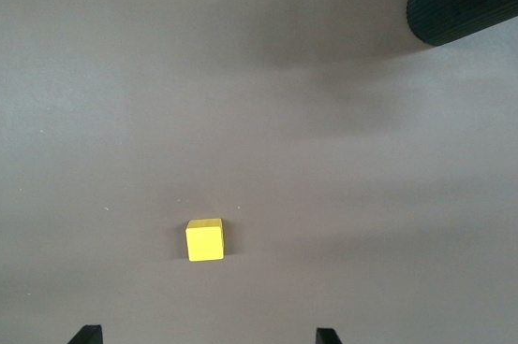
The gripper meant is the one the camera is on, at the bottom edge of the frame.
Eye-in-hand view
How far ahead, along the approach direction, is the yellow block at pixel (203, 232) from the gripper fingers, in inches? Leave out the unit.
13.5

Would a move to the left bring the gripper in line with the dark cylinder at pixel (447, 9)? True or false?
false

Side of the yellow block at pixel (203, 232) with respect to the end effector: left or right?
left

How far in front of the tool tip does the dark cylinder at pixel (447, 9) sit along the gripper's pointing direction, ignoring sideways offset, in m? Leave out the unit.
0.272

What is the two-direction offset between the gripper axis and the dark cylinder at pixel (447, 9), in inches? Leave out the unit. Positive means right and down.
9.9, -9.9

